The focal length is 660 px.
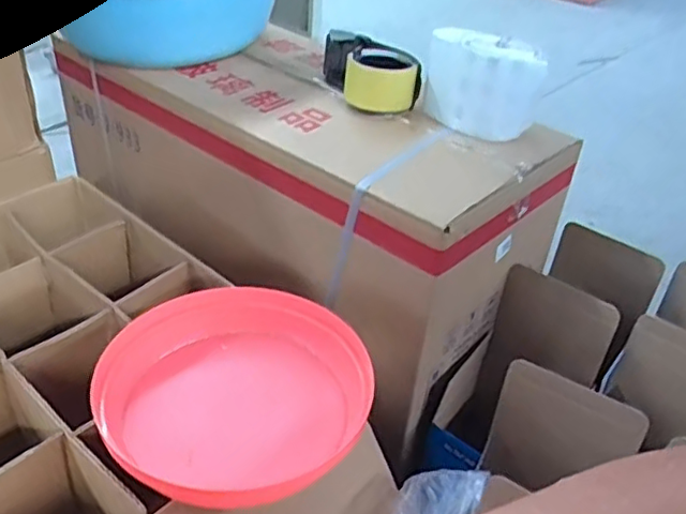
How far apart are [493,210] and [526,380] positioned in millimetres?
179

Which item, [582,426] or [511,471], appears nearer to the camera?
[582,426]

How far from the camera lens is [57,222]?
33.28 inches

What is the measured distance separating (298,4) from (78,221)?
1715 mm

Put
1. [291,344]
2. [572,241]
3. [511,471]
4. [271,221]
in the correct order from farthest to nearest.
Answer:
[572,241]
[271,221]
[511,471]
[291,344]

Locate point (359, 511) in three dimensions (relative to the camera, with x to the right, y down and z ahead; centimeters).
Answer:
(1.6, 24.0, 62.4)

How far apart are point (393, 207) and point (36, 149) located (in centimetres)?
53.3

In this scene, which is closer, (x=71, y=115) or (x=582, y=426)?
(x=582, y=426)

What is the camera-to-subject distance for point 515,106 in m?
0.742

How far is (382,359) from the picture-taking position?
2.489ft

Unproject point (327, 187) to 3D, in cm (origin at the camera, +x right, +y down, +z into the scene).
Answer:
(-1.7, -7.4, 70.6)

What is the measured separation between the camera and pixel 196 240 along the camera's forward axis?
0.959 metres

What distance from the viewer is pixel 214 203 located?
0.874 meters

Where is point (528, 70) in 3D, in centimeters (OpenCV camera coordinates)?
(19.9, -20.0, 70.8)

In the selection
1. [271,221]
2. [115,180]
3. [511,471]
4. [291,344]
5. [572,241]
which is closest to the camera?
[291,344]

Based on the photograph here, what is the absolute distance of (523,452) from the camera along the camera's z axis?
27.96 inches

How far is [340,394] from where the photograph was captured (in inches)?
23.71

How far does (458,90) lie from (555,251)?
0.926 ft

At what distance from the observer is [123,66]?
0.903 meters

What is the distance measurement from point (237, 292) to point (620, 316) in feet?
1.369

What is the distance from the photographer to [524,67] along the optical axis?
70.7cm

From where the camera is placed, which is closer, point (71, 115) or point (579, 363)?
point (579, 363)

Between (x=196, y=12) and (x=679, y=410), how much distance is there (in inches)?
30.59
